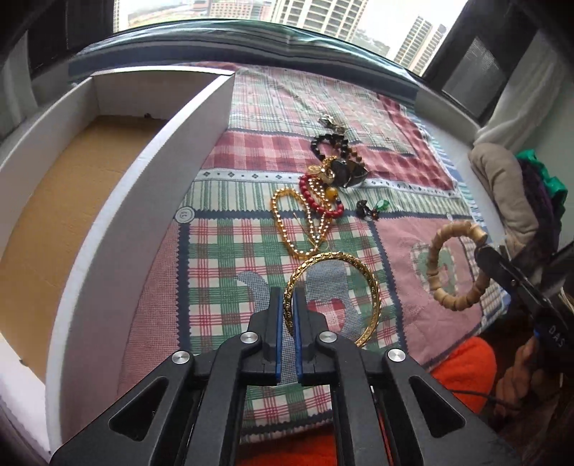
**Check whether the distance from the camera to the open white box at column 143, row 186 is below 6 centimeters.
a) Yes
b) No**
b

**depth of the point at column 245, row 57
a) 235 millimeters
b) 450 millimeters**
b

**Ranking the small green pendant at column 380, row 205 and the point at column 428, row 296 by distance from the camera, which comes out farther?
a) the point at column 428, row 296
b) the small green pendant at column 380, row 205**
b

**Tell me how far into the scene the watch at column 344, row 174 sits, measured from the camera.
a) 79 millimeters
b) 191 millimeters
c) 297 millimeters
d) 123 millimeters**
c

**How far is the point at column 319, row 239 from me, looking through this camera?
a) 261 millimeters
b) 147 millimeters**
a

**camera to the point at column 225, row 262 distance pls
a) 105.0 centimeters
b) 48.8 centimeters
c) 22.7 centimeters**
c

